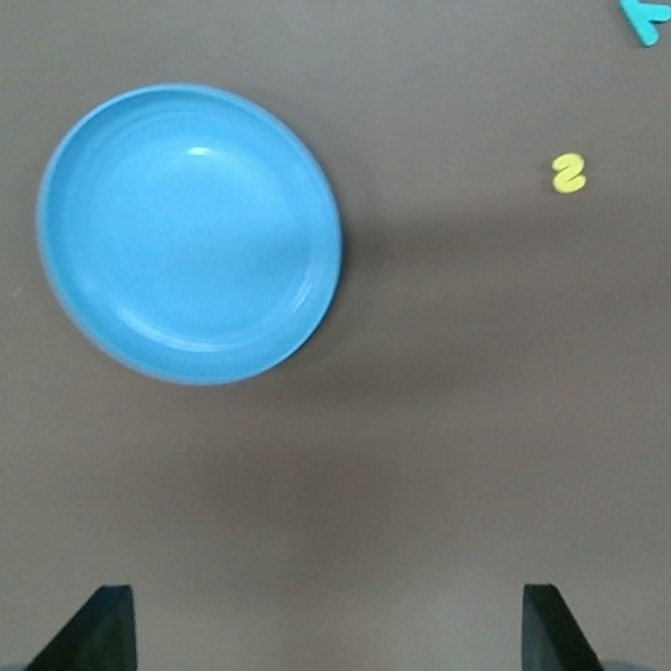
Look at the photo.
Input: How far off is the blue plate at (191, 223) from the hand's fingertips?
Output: around 335 mm
